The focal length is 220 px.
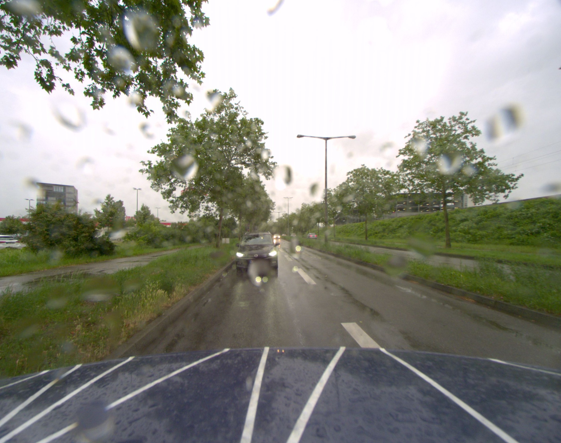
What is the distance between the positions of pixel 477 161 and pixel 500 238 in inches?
654

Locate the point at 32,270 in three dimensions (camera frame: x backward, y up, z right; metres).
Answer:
(-8.88, -2.10, -10.66)

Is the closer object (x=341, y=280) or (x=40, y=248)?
(x=341, y=280)

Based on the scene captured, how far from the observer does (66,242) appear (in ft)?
39.1

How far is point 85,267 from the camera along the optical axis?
1055 cm

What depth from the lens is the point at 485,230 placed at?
30.1 metres

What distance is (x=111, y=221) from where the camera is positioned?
87.2ft

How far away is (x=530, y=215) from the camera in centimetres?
2699

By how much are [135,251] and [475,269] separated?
19773 millimetres

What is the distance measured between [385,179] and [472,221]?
43.9 ft

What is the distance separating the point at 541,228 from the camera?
2424 centimetres

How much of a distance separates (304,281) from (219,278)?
3029 millimetres

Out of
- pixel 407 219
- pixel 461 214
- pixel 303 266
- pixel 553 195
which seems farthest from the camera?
pixel 407 219

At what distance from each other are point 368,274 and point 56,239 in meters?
16.5

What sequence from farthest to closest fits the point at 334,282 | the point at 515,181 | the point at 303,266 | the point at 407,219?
the point at 407,219
the point at 515,181
the point at 303,266
the point at 334,282

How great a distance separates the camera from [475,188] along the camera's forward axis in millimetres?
18993

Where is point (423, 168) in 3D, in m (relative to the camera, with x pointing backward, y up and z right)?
(-20.24, 4.46, 12.03)

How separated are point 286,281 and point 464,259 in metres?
13.2

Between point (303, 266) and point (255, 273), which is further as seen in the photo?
point (303, 266)

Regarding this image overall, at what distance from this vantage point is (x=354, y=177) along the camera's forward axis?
3294 centimetres

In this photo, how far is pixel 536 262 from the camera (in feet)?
38.3

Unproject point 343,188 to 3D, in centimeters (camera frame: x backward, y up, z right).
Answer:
(-3467, 480, 922)
